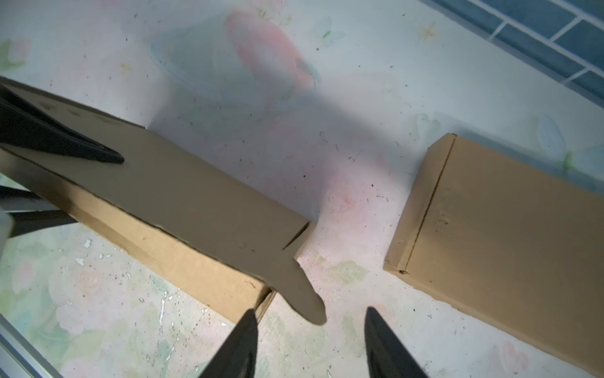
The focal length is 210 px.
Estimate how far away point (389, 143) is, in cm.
30.3
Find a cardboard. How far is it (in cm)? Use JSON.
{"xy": [498, 244], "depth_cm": 23.0}
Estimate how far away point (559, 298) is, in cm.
22.1
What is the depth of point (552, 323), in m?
0.22
